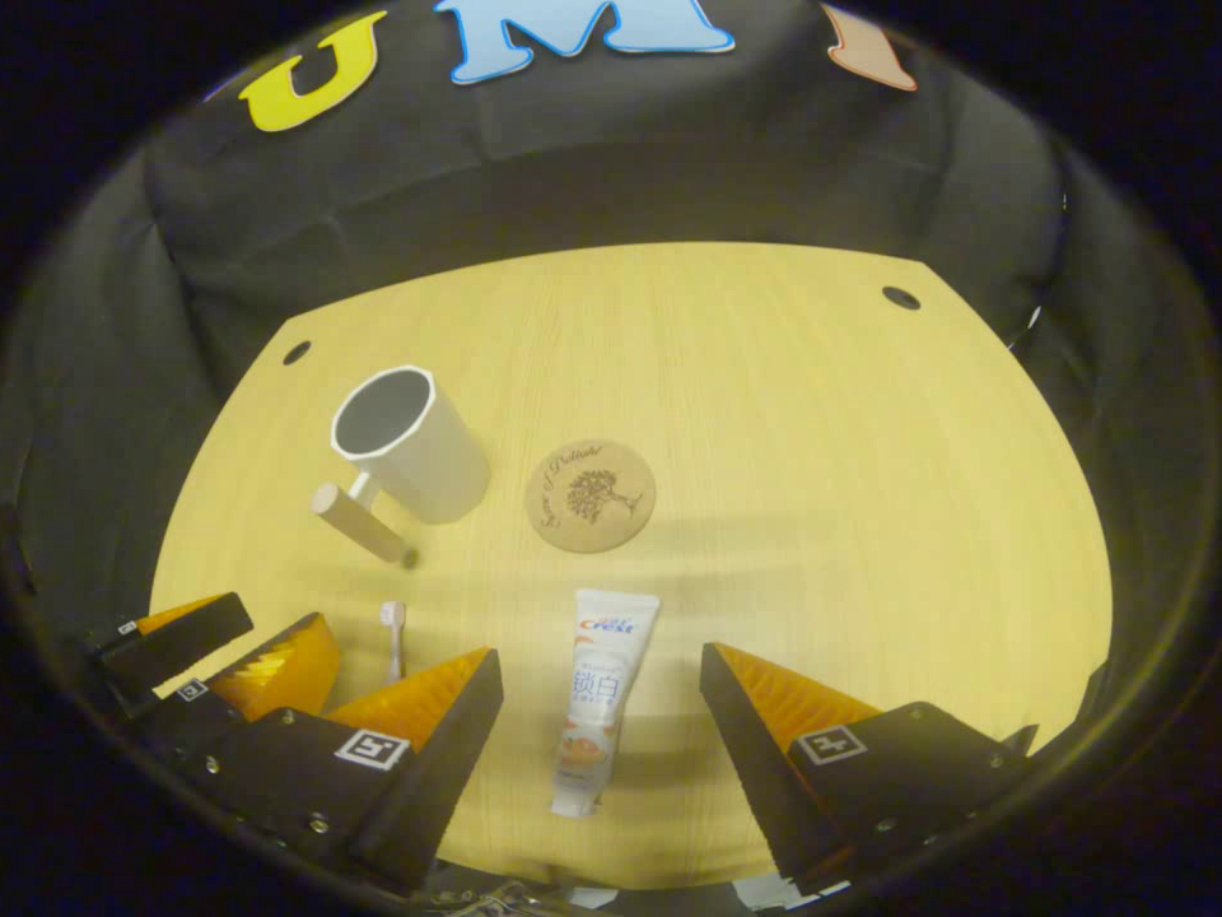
Input: After spinning the image half a turn, is the toothbrush near (x=391, y=615) on the left-hand side?
a. yes b. no
Output: b.
Input: In a list sorted by decreasing x-coordinate, would an object exactly at the image centre come before or after the toothbrush near (x=391, y=615)?
a. before b. after
Output: a.
